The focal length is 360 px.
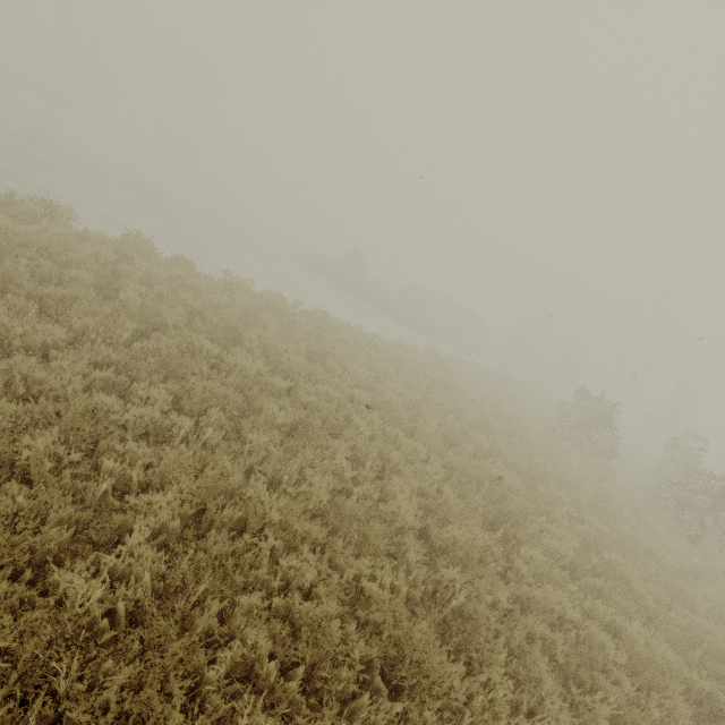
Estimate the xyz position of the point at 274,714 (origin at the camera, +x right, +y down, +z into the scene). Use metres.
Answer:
(-0.73, 2.91, 3.00)

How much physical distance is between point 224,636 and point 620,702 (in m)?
4.78

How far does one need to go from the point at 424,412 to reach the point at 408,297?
23903mm

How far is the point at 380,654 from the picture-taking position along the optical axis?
3.67 m

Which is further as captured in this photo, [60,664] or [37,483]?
[37,483]

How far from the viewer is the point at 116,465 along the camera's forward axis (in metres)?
4.10

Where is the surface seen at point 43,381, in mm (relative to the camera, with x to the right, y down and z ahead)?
(-4058, 238, 4613)

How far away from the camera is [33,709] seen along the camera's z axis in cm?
225

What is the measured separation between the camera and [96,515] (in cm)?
378

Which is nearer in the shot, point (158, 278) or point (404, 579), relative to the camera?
point (404, 579)

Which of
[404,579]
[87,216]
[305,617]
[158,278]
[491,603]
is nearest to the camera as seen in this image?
[305,617]

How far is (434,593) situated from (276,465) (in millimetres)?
2888

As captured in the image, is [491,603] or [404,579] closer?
[404,579]

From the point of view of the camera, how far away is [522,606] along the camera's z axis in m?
5.51

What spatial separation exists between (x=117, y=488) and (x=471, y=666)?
451 centimetres

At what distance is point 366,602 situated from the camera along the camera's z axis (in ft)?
14.4

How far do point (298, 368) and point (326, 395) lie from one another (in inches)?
61.9

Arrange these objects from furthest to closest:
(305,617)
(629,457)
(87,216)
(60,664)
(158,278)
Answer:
(629,457) > (87,216) > (158,278) > (305,617) > (60,664)

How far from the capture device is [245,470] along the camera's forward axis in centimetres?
512

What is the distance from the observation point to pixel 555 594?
5629 millimetres
